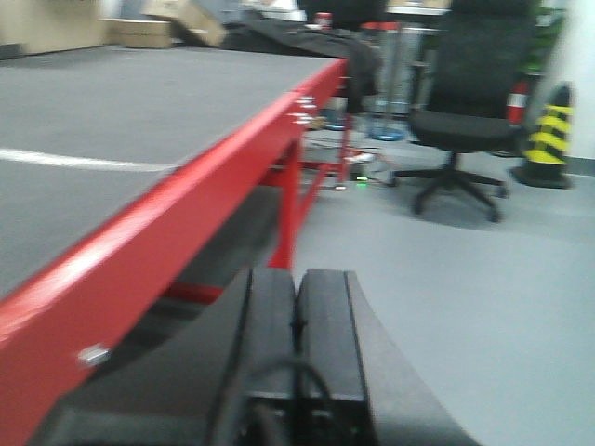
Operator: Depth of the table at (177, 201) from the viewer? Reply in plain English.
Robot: It's 50 cm away.
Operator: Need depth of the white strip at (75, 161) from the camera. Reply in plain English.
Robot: It's roughly 59 cm from the lens.
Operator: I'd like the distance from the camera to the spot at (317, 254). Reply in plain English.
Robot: It's 237 cm away.
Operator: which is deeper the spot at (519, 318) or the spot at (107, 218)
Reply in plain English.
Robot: The spot at (519, 318) is deeper.
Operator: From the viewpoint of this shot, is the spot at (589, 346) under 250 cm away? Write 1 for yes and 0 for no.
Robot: 1
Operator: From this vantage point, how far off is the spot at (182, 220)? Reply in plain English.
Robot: Looks like 52 cm.
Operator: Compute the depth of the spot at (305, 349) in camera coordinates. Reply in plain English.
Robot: Somewhere near 9 cm.
